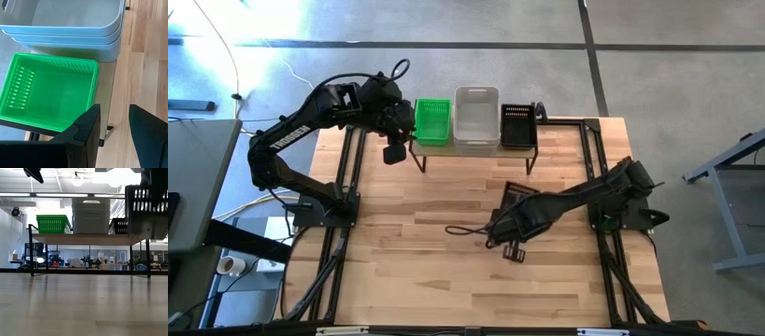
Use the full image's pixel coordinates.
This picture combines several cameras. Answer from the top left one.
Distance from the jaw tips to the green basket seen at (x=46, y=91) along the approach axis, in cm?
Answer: 18.5
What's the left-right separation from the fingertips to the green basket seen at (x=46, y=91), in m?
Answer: left 0.125
